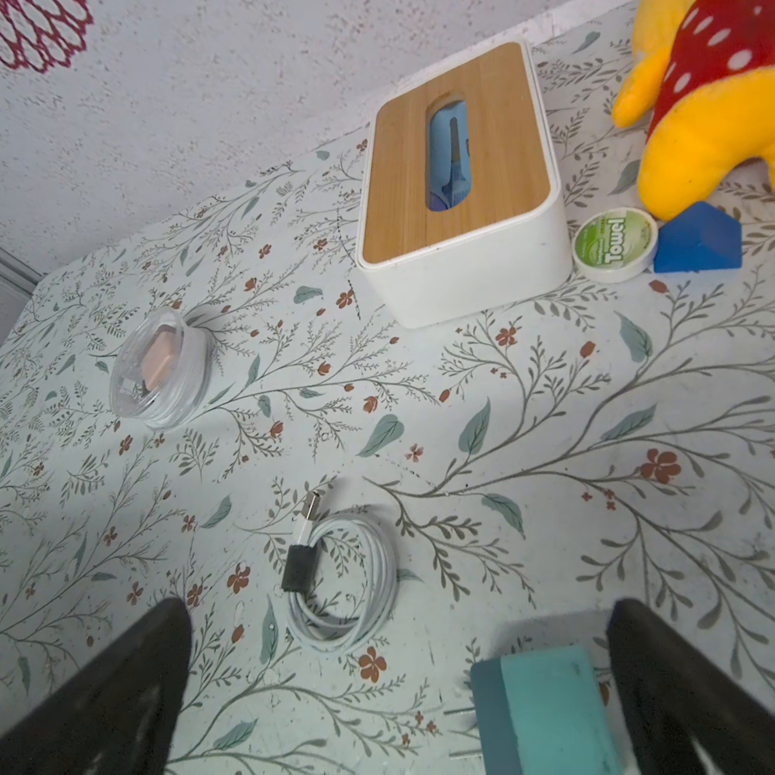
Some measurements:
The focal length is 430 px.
Expressed in the hand's own frame, the displacement to the teal charger at column 546, row 710 is 0.052 meters right, 0.083 meters down and 0.029 meters forward.
The left/right gap between the gripper fingers and the blue block at column 696, row 239 measures 0.155 meters right.
Depth-wise, along the approach, the green towel disc at column 615, row 241 lies in front of the fingers by 0.200 meters.
In image space, the end effector points at the blue block at column 696, row 239 after moving up.
Per the wrist feed, pointing the jaws at the green towel disc at column 615, row 241 needs a move up.
In the left-right direction, the green towel disc at column 615, row 241 is displaced from the claw by 0.124 meters right.
